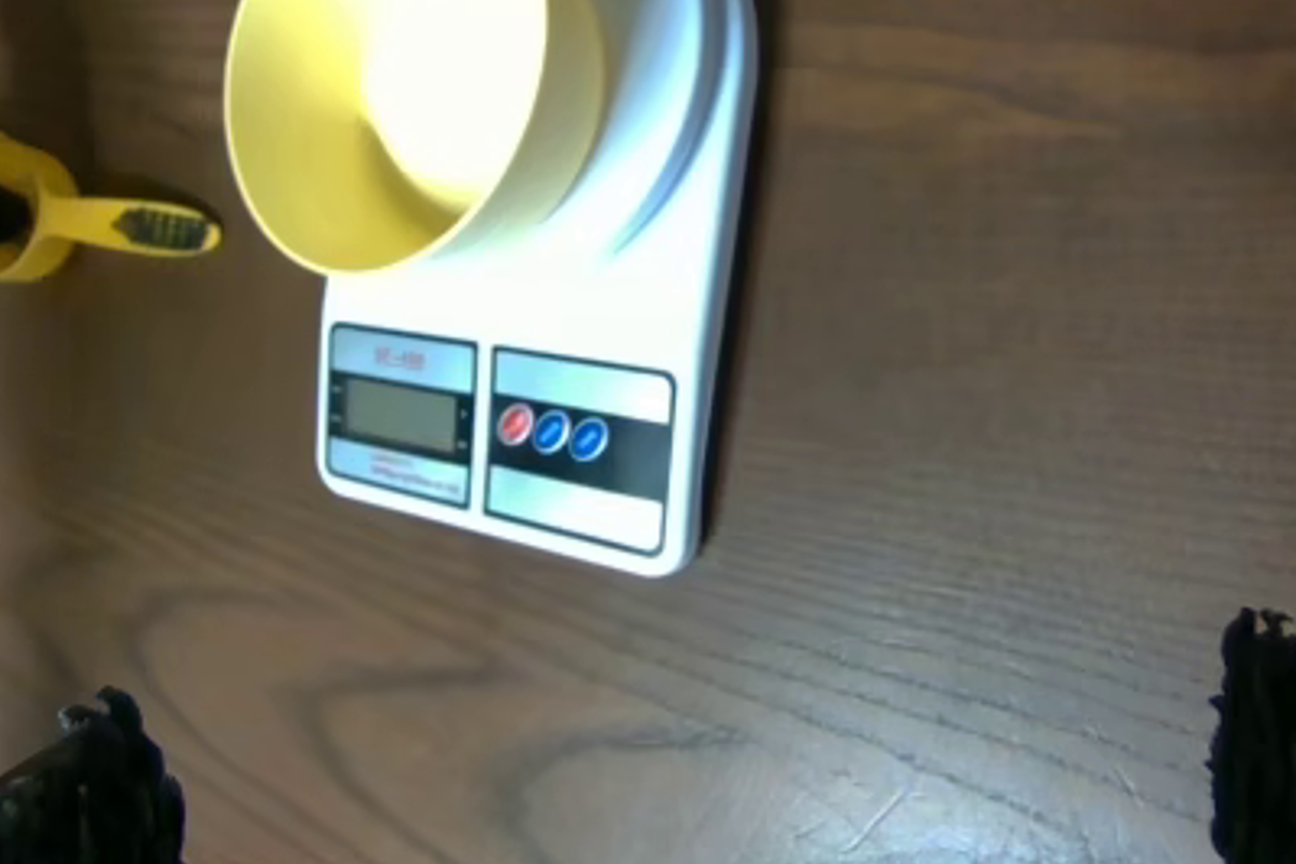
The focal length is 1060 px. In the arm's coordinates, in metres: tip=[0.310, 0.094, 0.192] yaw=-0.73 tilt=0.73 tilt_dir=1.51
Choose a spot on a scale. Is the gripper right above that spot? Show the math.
Scale: pixel (518, 362)
Where the gripper would land: (1040, 608)
Gap right in the picture ≈ -0.150 m
Gap up in the picture ≈ 0.071 m
Picture right, in the arm's axes = (cos(yaw), sin(yaw)) = (cos(-0.73), sin(-0.73)) = (0.745, -0.667)
Picture up, in the arm's axes = (-sin(yaw), cos(yaw)) = (0.667, 0.745)
Move = gap right · picture right + gap up · picture up = -0.150 · (0.745, -0.667) + 0.071 · (0.667, 0.745) = (-0.064, 0.153) m
New position = tip + move = (0.310, 0.094) + (-0.064, 0.153) = (0.246, 0.247) m
Length of the move = √((-0.064)² + 0.153²) = 0.166 m
Lined up (within 0.02 m)? 0.166 ≥ 0.02, so no
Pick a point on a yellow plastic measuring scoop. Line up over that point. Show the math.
Yellow plastic measuring scoop: pixel (121, 225)
Where the gripper would land: (1040, 608)
Gap right in the picture ≈ -0.363 m
Gap up in the picture ≈ 0.143 m
Picture right, in the arm's axes = (cos(yaw), sin(yaw)) = (cos(-0.73), sin(-0.73)) = (0.745, -0.667)
Picture up, in the arm's axes = (-sin(yaw), cos(yaw)) = (0.667, 0.745)
Move = gap right · picture right + gap up · picture up = -0.363 · (0.745, -0.667) + 0.143 · (0.667, 0.745) = (-0.175, 0.349) m
New position = tip + move = (0.310, 0.094) + (-0.175, 0.349) = (0.135, 0.443) m
Length of the move = √((-0.175)² + 0.349²) = 0.390 m
Lined up before moving (within 0.02 m)? 0.390 ≥ 0.02, so no
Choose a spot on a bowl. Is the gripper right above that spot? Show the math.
Bowl: pixel (417, 34)
Where the gripper would land: (1040, 608)
Gap right in the picture ≈ -0.168 m
Gap up in the picture ≈ 0.170 m
Picture right, in the arm's axes = (cos(yaw), sin(yaw)) = (cos(-0.73), sin(-0.73)) = (0.745, -0.667)
Picture up, in the arm's axes = (-sin(yaw), cos(yaw)) = (0.667, 0.745)
Move = gap right · picture right + gap up · picture up = -0.168 · (0.745, -0.667) + 0.170 · (0.667, 0.745) = (-0.012, 0.239) m
New position = tip + move = (0.310, 0.094) + (-0.012, 0.239) = (0.298, 0.333) m
Length of the move = √((-0.012)² + 0.239²) = 0.239 m
Lined up (within 0.02 m)? 0.239 ≥ 0.02, so no
